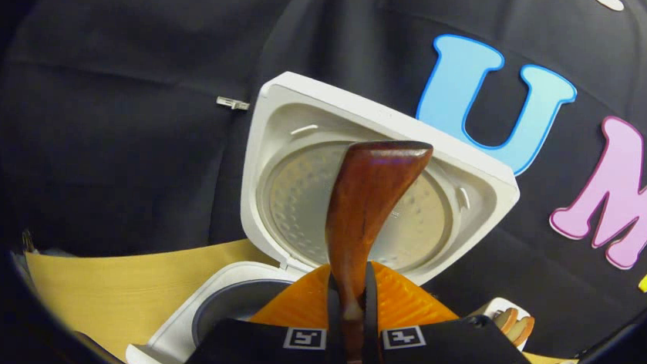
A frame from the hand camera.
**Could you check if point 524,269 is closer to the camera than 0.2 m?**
nope

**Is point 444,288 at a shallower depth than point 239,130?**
yep

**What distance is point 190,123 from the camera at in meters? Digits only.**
0.742

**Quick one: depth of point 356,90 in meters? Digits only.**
0.524

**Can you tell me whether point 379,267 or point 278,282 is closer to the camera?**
point 379,267

